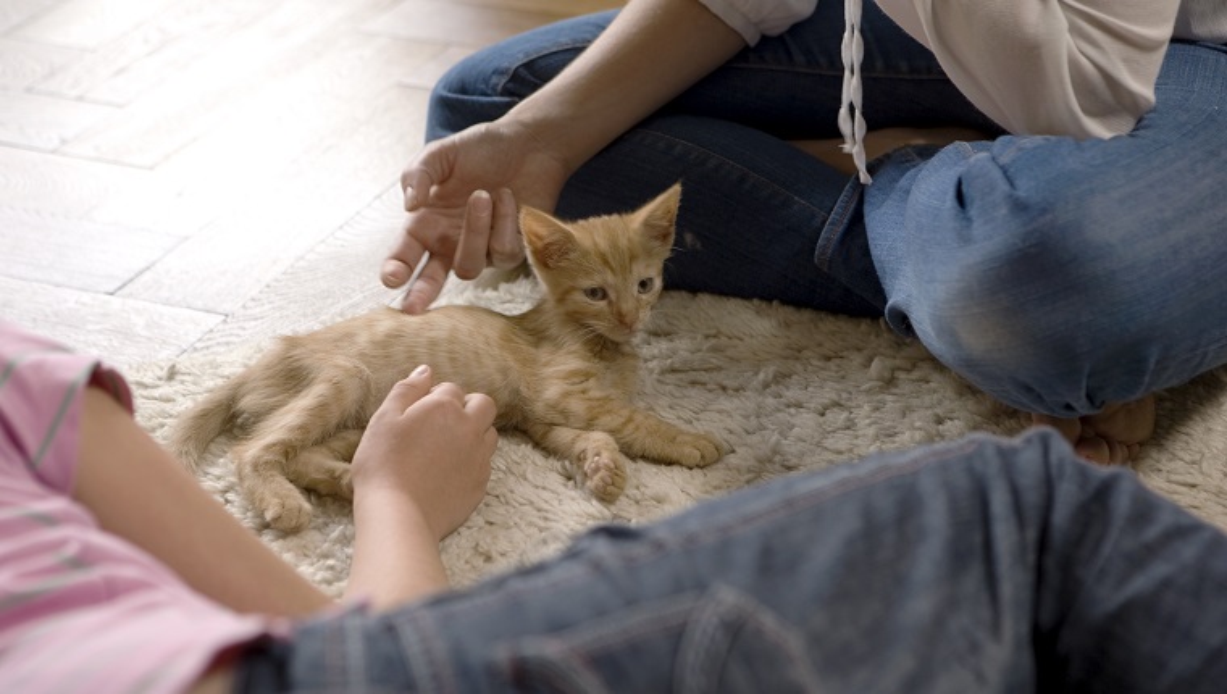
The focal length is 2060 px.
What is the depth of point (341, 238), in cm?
127.4
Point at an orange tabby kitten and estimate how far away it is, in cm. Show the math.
Pixel: (472, 351)
Edge pixels: (176, 452), (646, 317)
Size in the image = sqrt((646 - 176)^2 + (452 - 317)^2) = 489 px
Actual size ≈ 25.0 cm
Depth = focal length * actual size / size in the image = 2060 * 25.0 / 489 = 105.3 cm
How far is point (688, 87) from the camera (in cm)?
118.0
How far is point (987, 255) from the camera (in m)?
0.943
